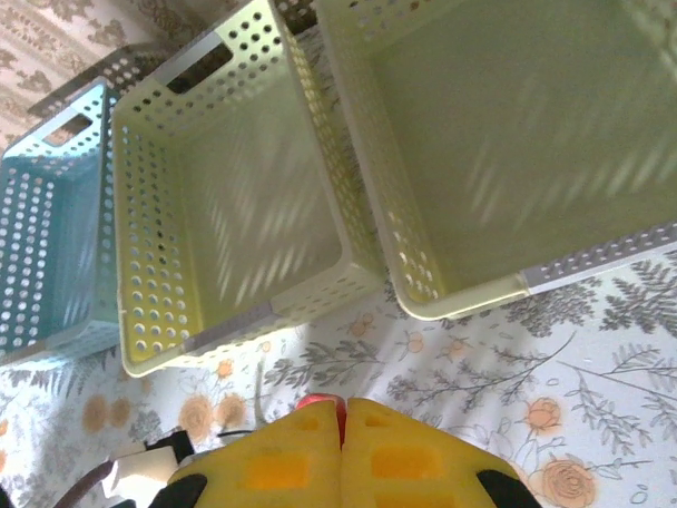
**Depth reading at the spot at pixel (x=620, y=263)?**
8.0 inches

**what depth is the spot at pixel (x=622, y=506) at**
9.3 inches

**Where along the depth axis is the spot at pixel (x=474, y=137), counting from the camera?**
13.3 inches

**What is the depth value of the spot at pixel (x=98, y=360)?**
18.8 inches

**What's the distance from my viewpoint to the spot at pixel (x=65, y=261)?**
22.0 inches

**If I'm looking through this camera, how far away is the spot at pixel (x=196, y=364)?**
16.1 inches

